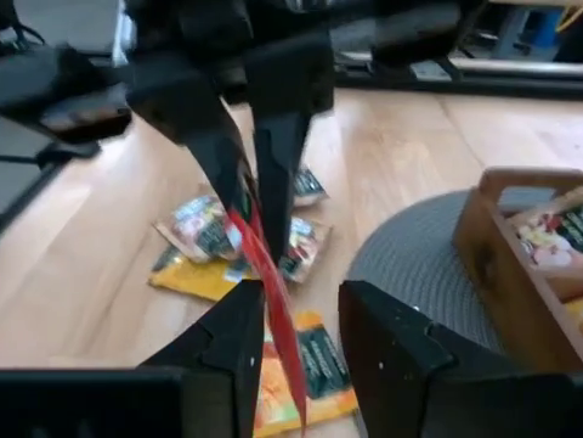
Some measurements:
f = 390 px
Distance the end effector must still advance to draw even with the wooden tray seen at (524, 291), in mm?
94 millimetres
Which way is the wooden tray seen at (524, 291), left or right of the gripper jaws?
right
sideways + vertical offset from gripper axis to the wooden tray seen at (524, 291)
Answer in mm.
135 millimetres to the right, then 58 millimetres down
